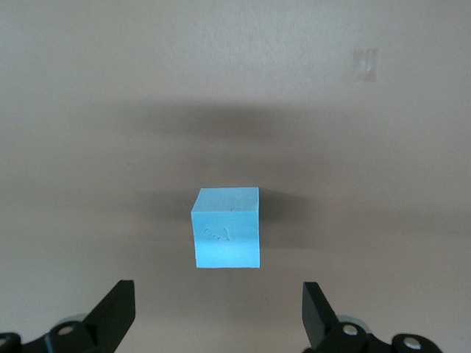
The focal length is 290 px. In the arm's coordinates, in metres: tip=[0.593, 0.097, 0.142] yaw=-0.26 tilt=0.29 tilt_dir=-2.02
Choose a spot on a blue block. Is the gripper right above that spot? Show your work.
Blue block: pixel (228, 228)
Going straight down, the gripper lands at: (230, 218)
Offset right in the image ≈ -0.002 m
Offset up in the image ≈ -0.009 m
Image right, in the arm's axes = (cos(yaw), sin(yaw)) = (cos(-0.26), sin(-0.26)) = (0.966, -0.257)
Image up, in the arm's axes = (-sin(yaw), cos(yaw)) = (0.257, 0.966)
Move = offset right * image right + offset up * image up = -0.002 * (0.966, -0.257) + (-0.009) * (0.257, 0.966) = (-0.004, -0.008) m
Target = tip + move = (0.593, 0.097) + (-0.004, -0.008) = (0.589, 0.089) m
Length of the move = sqrt((-0.004)^2 + (-0.008)^2) = 0.009 m
Lined up (within 0.02 m)? 0.009 < 0.02, so yes
